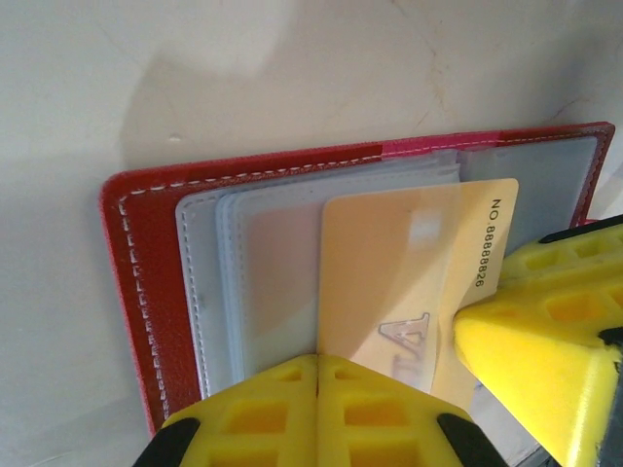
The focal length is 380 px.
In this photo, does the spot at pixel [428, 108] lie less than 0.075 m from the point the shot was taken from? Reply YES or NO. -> NO
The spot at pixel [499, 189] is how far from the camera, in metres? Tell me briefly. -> 0.096 m.
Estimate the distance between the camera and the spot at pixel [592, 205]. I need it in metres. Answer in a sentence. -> The depth is 0.160 m.
